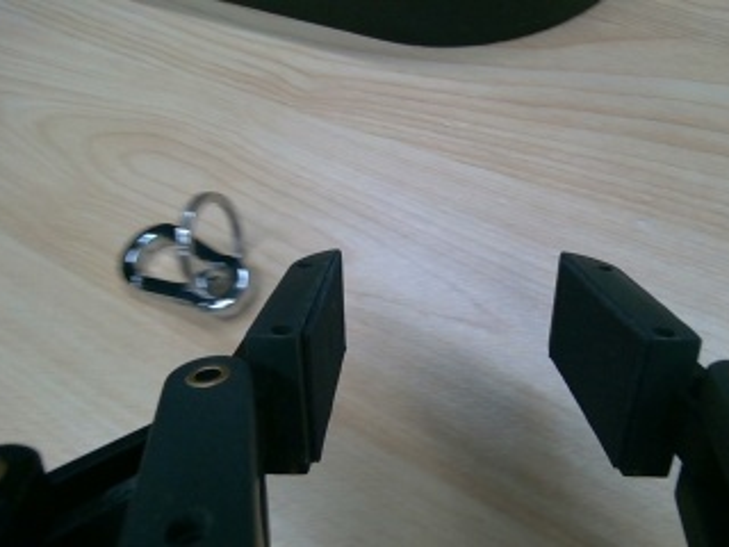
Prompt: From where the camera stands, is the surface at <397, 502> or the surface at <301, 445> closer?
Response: surface at <301, 445>

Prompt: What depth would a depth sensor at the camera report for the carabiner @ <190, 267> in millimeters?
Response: 155

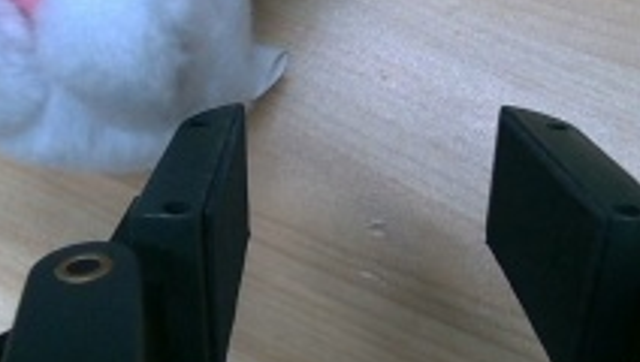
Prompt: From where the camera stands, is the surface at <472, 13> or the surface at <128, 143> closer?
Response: surface at <128, 143>

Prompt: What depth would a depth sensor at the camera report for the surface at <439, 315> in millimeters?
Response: 124

